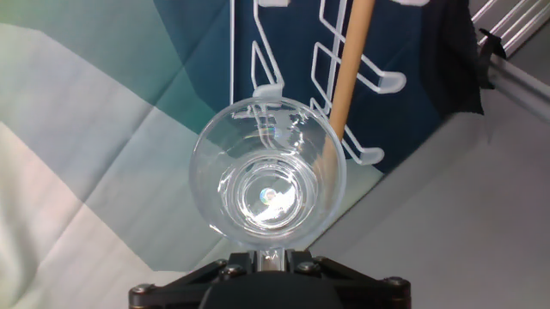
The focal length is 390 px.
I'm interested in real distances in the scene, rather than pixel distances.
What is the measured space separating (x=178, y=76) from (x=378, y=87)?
0.236 metres

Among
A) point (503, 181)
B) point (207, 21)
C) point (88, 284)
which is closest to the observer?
point (207, 21)

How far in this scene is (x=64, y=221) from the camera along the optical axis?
0.538m

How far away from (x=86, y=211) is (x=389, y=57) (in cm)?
46.1

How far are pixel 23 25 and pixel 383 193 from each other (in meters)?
0.623

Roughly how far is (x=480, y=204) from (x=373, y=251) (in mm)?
229

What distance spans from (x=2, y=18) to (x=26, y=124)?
0.122m

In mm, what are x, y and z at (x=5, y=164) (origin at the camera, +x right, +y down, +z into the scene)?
(-325, 16, 466)

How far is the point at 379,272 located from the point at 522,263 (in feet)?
0.856

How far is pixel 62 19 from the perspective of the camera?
390 mm

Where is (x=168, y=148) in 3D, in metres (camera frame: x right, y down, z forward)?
(-0.142, -0.003, 0.510)

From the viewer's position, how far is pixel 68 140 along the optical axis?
1.537ft

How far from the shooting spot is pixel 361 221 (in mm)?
781

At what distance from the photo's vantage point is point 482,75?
21.08 inches

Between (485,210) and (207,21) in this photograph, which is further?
(485,210)

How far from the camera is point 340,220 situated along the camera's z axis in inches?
30.78

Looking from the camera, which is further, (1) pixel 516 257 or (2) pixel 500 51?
(1) pixel 516 257

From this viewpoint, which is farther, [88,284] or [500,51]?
[88,284]

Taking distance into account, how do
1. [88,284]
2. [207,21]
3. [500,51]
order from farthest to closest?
[88,284] → [500,51] → [207,21]

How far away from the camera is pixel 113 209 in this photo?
549mm

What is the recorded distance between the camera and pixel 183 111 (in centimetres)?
48.2

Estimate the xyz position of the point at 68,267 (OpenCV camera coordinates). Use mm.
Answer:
(-317, 177, 592)

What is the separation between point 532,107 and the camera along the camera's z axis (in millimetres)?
471
